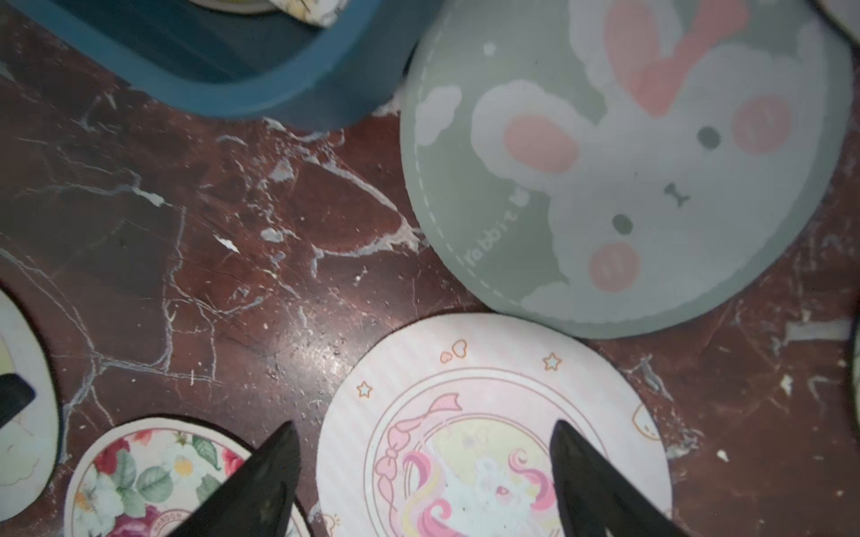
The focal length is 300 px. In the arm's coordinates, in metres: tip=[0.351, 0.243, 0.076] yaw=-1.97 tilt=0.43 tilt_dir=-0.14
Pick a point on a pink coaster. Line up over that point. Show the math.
Pink coaster: at (488, 371)
Going straight down, the gripper lands at: (437, 364)
Gap right in the picture ~ 0.026 m
Gap up in the picture ~ -0.002 m
Picture right, in the arm's axes = (cos(yaw), sin(yaw)) = (cos(-1.97), sin(-1.97)) = (-0.389, -0.921)
Picture up, in the arm's axes = (-sin(yaw), cos(yaw)) = (0.921, -0.389)
Move = gap right * picture right + gap up * picture up = 0.026 * (-0.389, -0.921) + (-0.002) * (0.921, -0.389) = (-0.012, -0.023) m
Target = tip + move = (0.351, 0.243) + (-0.012, -0.023) = (0.339, 0.220) m
Length of the move = sqrt((-0.012)**2 + (-0.023)**2) = 0.026 m
Lined up before the move (within 0.02 m)? 0.026 >= 0.02, so no
